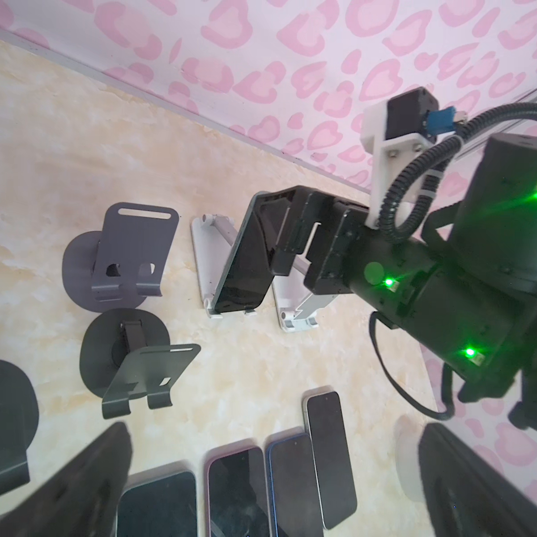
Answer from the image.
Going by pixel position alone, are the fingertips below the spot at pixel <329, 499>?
No.
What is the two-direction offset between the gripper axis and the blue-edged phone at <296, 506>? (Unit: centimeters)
2 centimetres to the right / 31 centimetres down.
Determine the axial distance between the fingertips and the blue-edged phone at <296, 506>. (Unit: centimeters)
14 centimetres.
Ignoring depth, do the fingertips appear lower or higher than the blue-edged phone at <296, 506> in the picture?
Higher.
